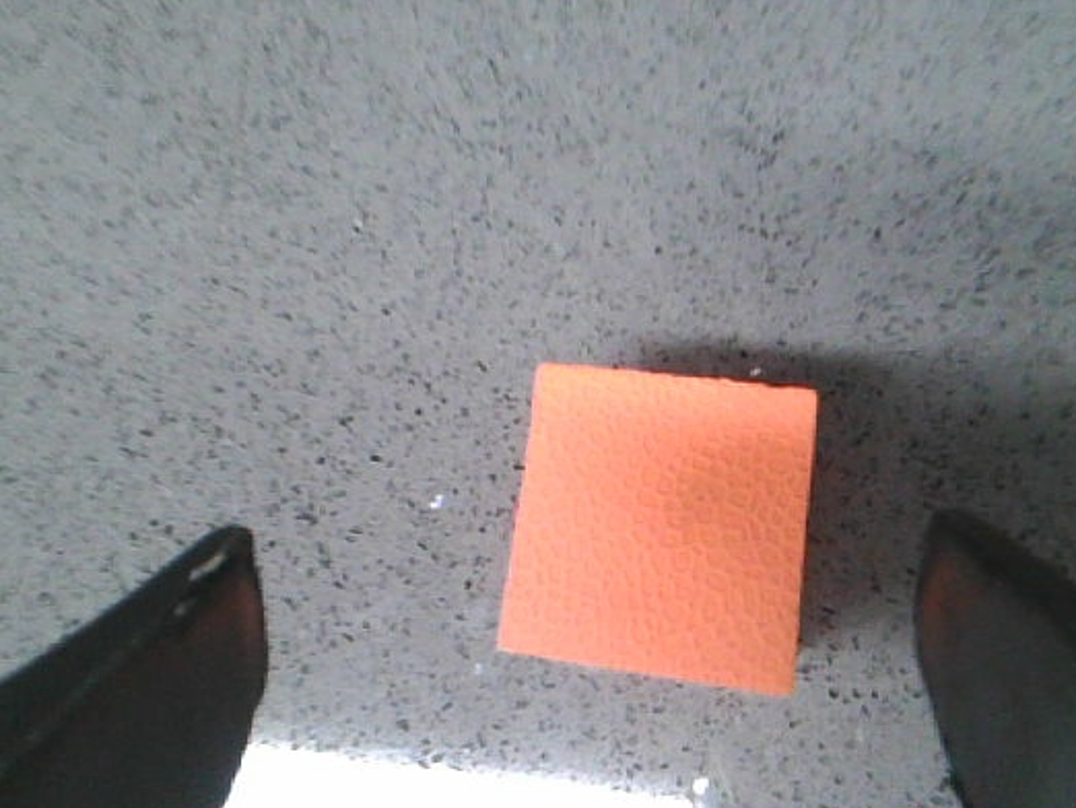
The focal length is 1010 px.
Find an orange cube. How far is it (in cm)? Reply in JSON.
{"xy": [660, 522], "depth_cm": 20.8}
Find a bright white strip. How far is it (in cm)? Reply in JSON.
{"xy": [458, 800], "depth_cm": 26.0}
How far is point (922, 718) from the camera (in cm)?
24.7
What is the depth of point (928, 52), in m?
0.288
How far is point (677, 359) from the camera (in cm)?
27.8
